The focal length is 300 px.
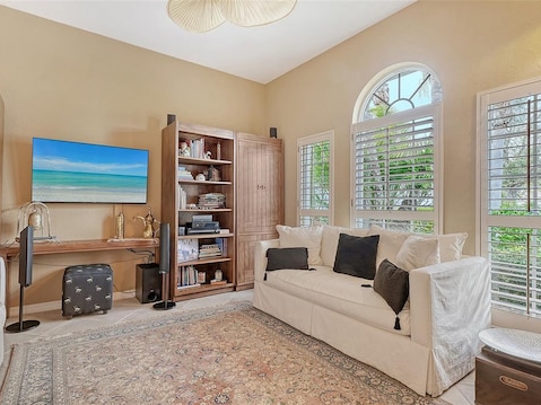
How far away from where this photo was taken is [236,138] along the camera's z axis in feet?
13.1

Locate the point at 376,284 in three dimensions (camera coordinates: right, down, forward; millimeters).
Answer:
(759, 598, 2275)

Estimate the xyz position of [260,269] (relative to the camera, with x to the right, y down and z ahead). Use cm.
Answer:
(-12, 70, 319)

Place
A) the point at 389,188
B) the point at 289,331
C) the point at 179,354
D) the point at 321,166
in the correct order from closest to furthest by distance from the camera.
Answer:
the point at 179,354 → the point at 289,331 → the point at 389,188 → the point at 321,166

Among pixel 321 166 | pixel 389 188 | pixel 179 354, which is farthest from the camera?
pixel 321 166

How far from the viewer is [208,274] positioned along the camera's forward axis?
13.5 feet

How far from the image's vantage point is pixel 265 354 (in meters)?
2.26

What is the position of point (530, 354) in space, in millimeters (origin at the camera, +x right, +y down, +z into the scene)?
(1358, 803, 1723)

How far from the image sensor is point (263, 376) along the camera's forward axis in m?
1.97

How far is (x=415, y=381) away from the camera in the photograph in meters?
1.91

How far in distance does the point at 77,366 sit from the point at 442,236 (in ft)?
9.29

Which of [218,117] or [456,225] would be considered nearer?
[456,225]

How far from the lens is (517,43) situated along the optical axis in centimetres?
246

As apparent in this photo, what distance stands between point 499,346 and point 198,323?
2.22m

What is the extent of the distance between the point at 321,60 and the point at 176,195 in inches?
100

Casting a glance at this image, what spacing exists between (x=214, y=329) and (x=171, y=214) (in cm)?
148

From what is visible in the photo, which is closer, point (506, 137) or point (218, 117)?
point (506, 137)

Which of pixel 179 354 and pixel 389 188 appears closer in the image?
pixel 179 354

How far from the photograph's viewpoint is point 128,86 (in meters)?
3.59

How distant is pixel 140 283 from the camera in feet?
11.2

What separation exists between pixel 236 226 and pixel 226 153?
98 cm

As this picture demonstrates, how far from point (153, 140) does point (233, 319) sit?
241 centimetres

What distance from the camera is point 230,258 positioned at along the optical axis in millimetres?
4000
